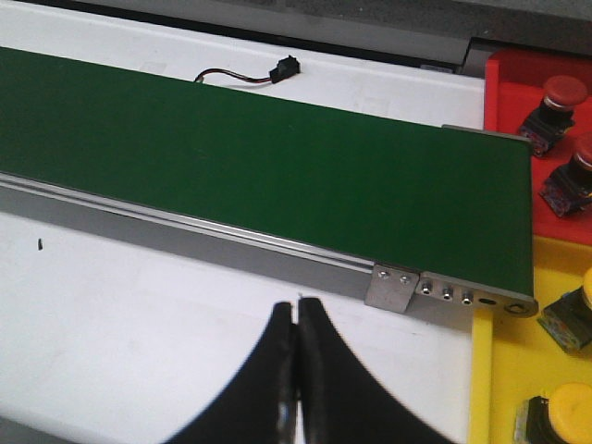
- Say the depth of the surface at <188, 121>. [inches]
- Somewhere near 16.5 in.
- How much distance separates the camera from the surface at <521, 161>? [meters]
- 0.383 m, roughly.
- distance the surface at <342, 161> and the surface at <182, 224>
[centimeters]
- Roughly 14.3 cm in a straight line.
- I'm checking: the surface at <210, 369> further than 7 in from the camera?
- Yes.
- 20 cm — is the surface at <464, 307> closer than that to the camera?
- No.
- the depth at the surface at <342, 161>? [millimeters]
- Roughly 388 mm from the viewpoint.
